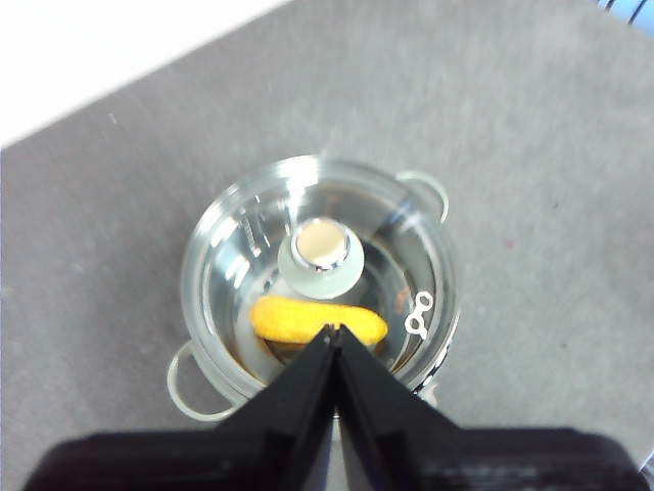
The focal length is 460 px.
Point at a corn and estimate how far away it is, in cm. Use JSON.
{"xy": [282, 319], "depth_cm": 44.3}
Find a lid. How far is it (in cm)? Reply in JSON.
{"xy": [317, 229], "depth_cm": 36.6}
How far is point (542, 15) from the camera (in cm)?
77.2
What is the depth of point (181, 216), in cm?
59.0
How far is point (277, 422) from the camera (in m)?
0.080
